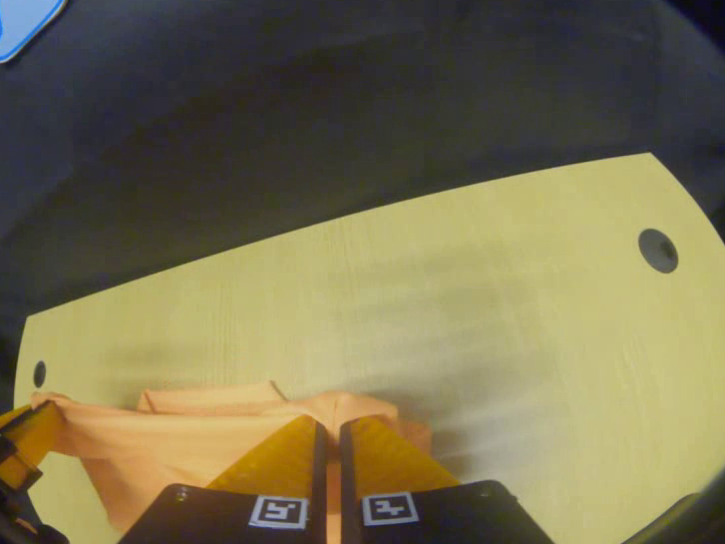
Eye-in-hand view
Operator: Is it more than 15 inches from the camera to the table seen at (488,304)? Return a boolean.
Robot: false
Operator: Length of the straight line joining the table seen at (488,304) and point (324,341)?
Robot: It comes to 5.5 inches.
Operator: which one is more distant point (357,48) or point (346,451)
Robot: Point (357,48), it's more distant.
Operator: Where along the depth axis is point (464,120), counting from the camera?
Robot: Maybe 10.1 inches.
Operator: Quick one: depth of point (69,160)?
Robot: 7.8 inches or so.
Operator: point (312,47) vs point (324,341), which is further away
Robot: I think point (324,341).
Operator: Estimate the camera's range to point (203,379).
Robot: Looks like 10.0 inches.
